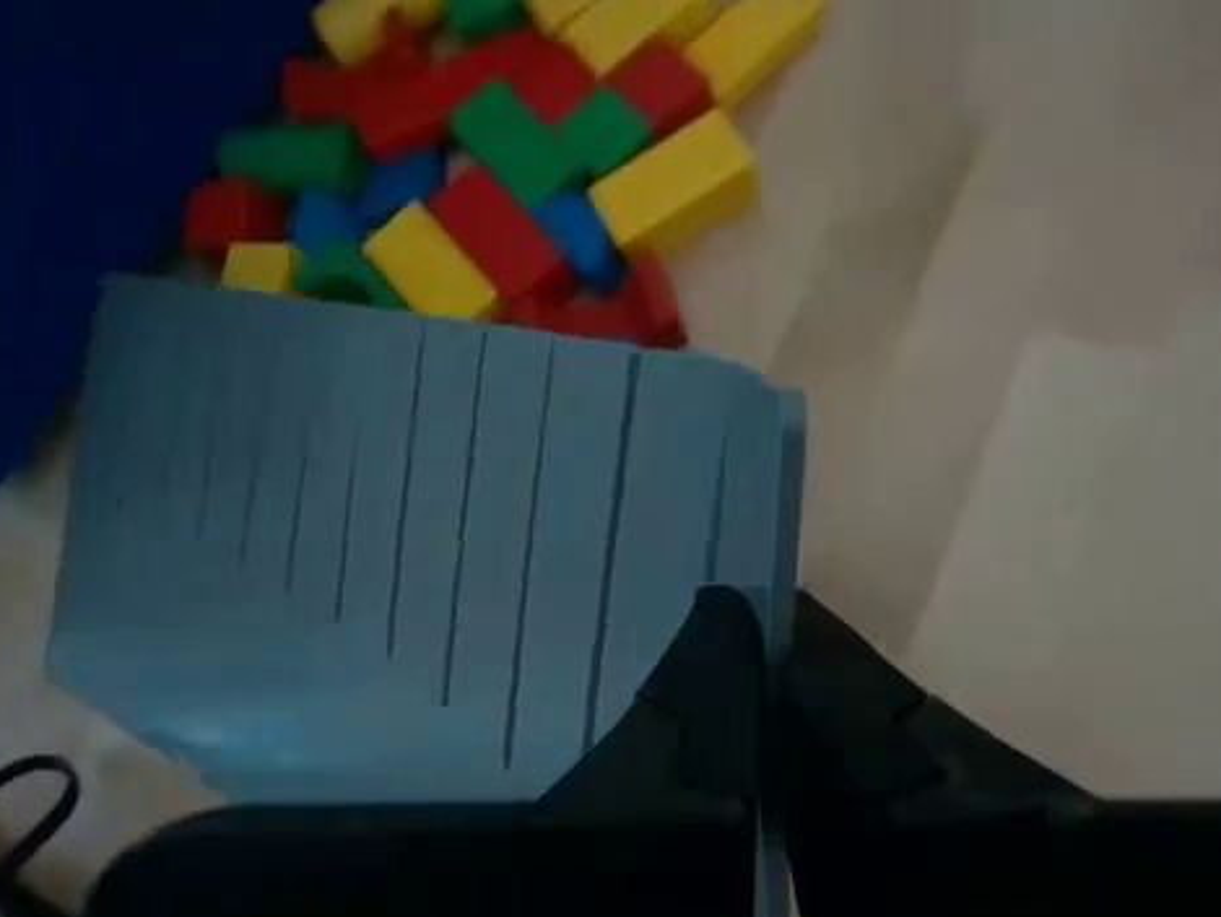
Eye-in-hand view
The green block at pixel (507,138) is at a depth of 34 centimeters.
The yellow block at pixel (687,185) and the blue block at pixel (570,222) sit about 5 centimeters from each other.
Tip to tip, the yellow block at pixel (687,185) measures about 6 centimeters.
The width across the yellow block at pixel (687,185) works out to 4 centimeters.
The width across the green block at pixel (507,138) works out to 3 centimeters.
